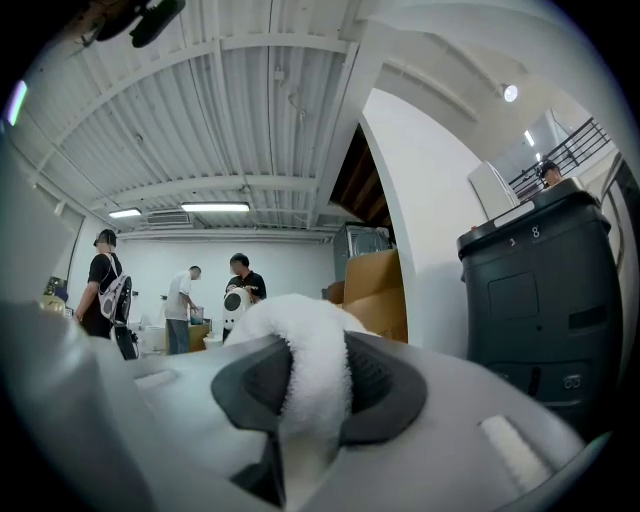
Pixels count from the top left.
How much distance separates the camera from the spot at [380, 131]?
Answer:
94.7 cm.
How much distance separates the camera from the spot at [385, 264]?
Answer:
74.3 cm.
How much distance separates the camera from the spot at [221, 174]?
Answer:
193.2 cm.
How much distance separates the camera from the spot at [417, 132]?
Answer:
115.4 cm.
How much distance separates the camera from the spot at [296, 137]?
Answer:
153.8 cm.
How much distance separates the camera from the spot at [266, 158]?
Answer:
179.7 cm.
